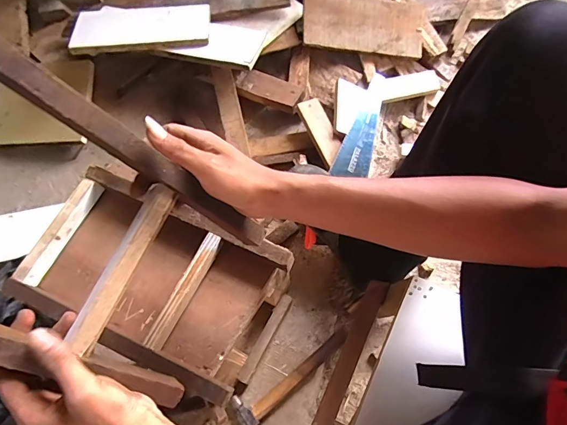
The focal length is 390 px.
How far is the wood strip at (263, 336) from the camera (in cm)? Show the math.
Endpoints: (288, 295), (240, 384)
Physical size ≈ 18.2 cm
Size in the image = √((288 − 240)² + (384 − 295)²) = 101 px
Depth = focal length × physical size ÷ size in the image = 390 × 18.2 ÷ 101 = 70.3 cm
